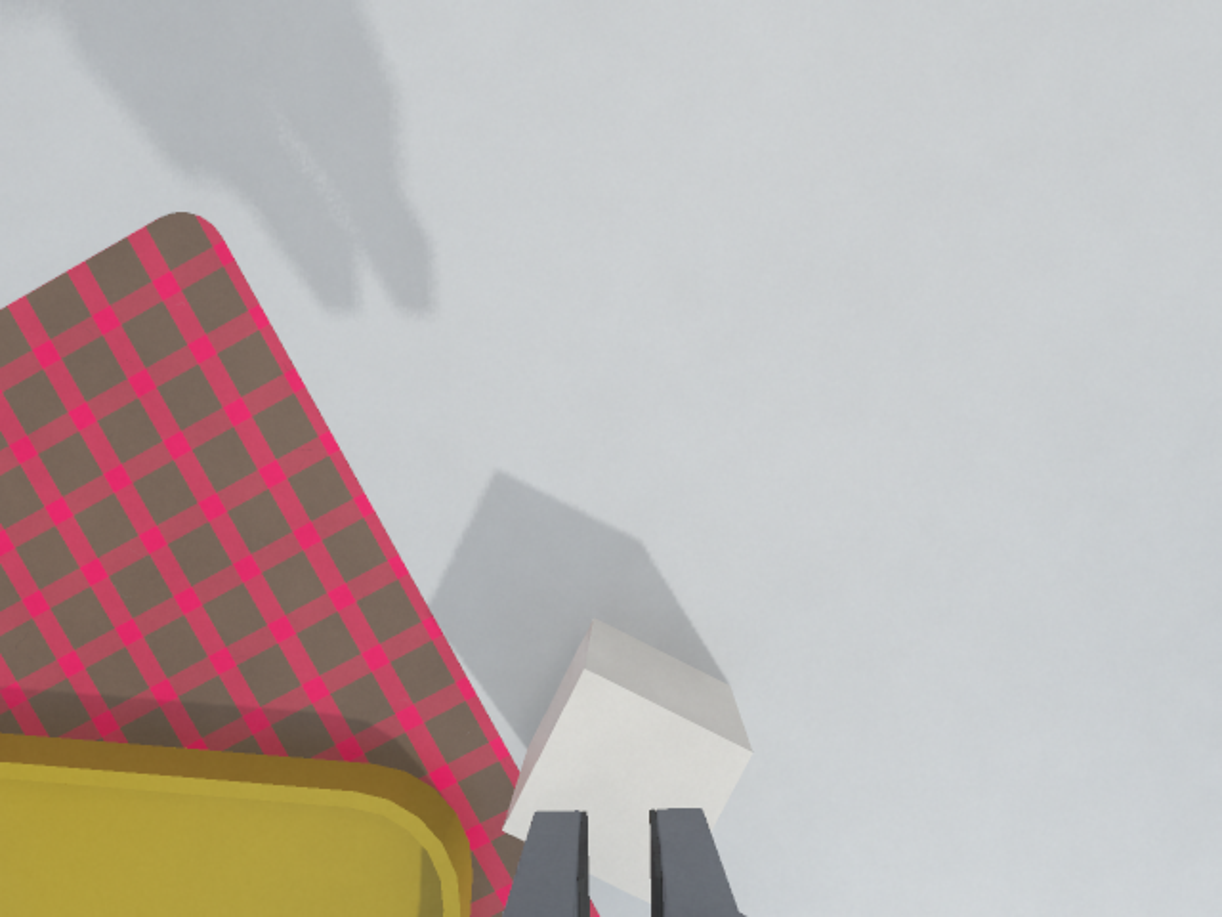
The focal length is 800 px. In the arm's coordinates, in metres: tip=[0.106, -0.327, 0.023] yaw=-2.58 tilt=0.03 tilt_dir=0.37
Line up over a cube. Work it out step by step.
Cube: pixel (631, 751)
Where the gripper would land: (624, 715)
Offset right in the image ≈ 0.002 m
Offset up in the image ≈ -0.010 m
Image right, in the arm's axes = (cos(yaw), sin(yaw)) = (cos(-2.58), sin(-2.58)) = (-0.846, -0.533)
Image up, in the arm's axes = (-sin(yaw), cos(yaw)) = (0.533, -0.846)
Move = offset right × image right + offset up × image up = 0.002 × (-0.846, -0.533) + (-0.010) × (0.533, -0.846) = (-0.007, 0.007) m
Goal = tip + move = (0.106, -0.327) + (-0.007, 0.007) = (0.099, -0.320) m
Distance to move = √((-0.007)² + 0.007²) = 0.010 m
Already lined up (within 0.02 m)? 0.010 < 0.02, so yes
